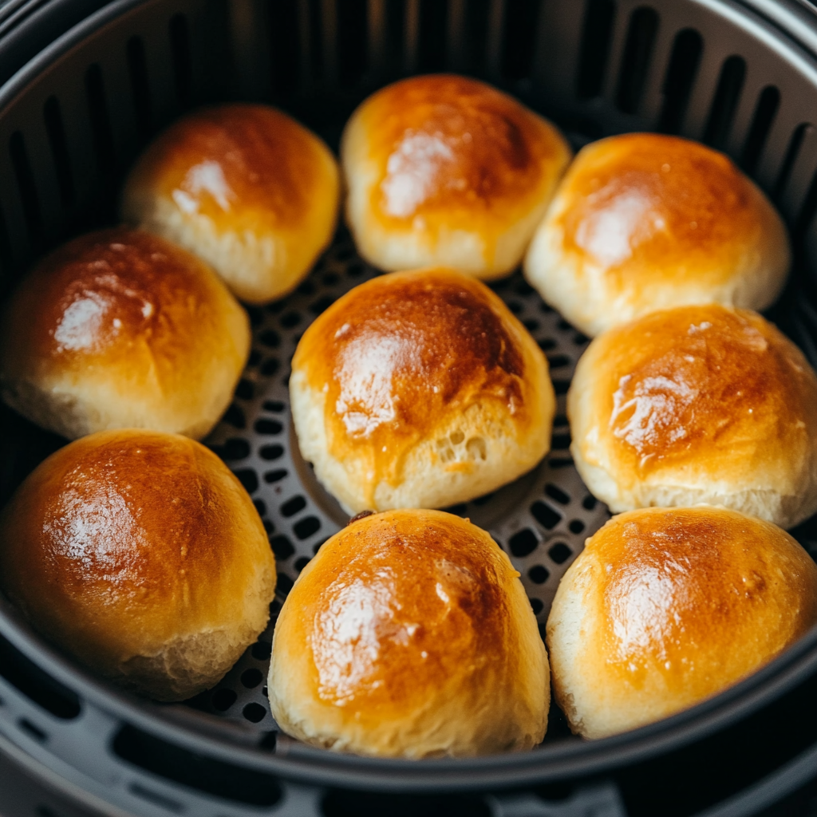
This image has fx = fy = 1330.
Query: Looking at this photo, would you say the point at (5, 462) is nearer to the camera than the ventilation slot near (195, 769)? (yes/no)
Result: no
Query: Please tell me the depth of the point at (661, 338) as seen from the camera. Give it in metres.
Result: 0.369 m
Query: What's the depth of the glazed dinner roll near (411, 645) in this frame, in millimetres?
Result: 308 mm
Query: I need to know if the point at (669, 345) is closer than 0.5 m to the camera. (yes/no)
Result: yes
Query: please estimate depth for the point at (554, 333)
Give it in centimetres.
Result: 41.4 cm
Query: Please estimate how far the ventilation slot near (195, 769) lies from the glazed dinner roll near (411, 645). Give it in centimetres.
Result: 6.0 cm
